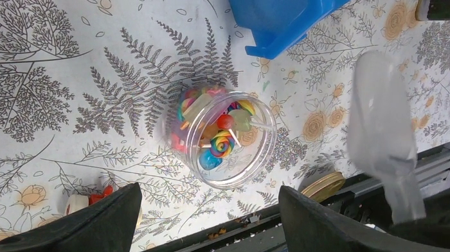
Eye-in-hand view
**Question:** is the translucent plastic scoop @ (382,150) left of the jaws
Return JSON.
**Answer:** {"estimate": false}

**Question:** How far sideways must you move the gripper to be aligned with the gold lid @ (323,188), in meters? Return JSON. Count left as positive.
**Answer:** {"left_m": -0.163}

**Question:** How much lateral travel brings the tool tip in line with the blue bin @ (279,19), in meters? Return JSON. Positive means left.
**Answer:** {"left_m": -0.048}

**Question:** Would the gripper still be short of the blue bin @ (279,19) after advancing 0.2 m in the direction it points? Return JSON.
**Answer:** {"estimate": false}

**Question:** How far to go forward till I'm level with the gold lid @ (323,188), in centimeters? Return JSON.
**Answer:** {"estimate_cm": 13.9}

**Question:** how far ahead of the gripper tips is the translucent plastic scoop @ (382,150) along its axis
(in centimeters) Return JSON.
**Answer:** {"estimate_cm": 7.8}

